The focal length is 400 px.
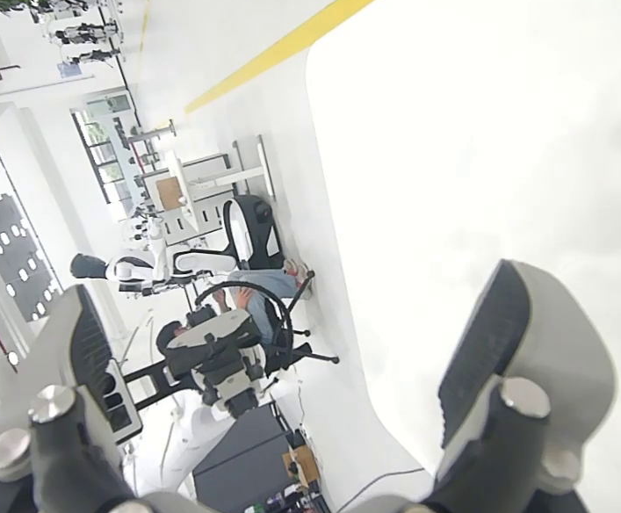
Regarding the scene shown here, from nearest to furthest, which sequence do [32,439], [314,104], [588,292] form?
[32,439], [588,292], [314,104]

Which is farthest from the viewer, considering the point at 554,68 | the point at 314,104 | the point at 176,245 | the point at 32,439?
the point at 176,245

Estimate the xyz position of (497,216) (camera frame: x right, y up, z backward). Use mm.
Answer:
(146, 32, -323)

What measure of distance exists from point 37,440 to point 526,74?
313 millimetres

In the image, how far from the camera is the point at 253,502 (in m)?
4.274

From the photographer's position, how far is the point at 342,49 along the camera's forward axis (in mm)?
435

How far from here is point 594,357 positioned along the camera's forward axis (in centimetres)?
7.9

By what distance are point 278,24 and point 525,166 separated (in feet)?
6.996

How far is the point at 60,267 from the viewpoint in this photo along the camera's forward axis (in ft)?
20.560

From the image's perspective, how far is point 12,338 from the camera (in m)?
5.973

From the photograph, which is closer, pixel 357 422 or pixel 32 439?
pixel 32 439

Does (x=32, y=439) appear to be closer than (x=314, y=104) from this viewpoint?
Yes

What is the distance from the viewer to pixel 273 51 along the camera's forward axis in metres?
2.171

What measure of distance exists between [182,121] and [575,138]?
525.9 cm

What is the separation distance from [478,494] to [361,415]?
2939mm

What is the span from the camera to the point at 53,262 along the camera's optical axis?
6.226 metres

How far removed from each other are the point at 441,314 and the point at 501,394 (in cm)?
36.9

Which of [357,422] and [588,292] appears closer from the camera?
[588,292]

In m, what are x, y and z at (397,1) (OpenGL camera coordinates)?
(0.072, 0.218, -0.343)

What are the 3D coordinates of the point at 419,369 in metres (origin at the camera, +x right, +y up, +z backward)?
(0.134, -0.143, -0.506)

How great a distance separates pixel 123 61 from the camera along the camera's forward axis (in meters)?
6.210

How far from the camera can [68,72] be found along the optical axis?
5962 millimetres

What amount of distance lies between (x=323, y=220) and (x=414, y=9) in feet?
6.448
